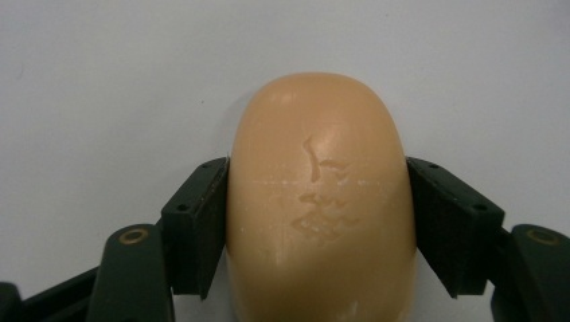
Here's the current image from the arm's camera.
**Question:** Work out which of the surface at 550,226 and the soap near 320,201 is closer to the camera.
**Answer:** soap near 320,201

